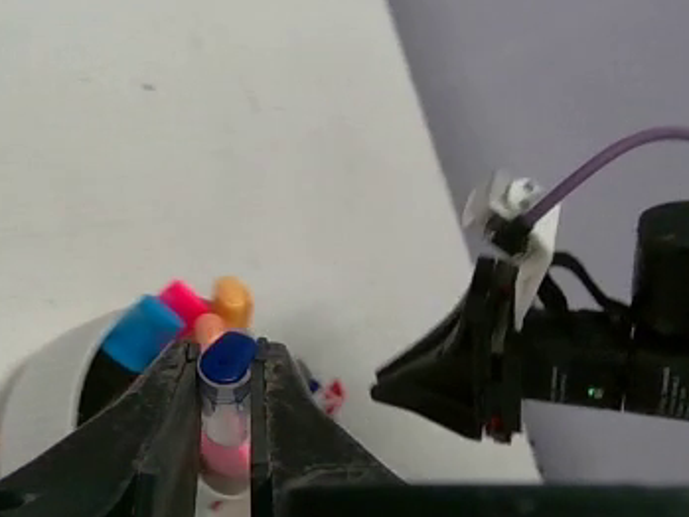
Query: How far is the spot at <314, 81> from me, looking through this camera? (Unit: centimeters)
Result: Roughly 72.0 cm.
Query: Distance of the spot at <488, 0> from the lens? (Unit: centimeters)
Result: Roughly 87.0 cm.
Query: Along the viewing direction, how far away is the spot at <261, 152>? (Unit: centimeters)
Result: Roughly 63.2 cm.
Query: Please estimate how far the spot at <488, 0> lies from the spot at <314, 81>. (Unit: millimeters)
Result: Roughly 265 mm.
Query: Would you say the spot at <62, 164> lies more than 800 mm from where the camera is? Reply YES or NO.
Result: NO.
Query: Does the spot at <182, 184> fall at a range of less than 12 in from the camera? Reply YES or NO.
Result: NO.
